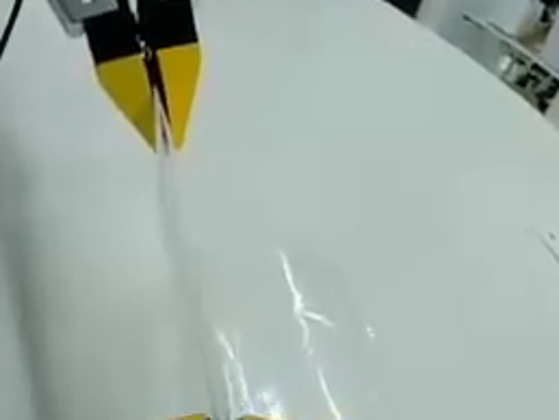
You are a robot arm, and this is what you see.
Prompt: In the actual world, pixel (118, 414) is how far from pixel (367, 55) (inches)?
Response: 29.8 in.

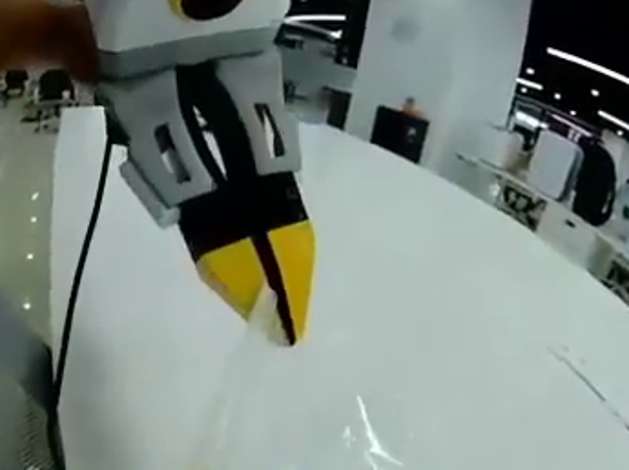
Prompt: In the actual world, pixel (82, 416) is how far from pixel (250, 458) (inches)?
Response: 4.7 in.

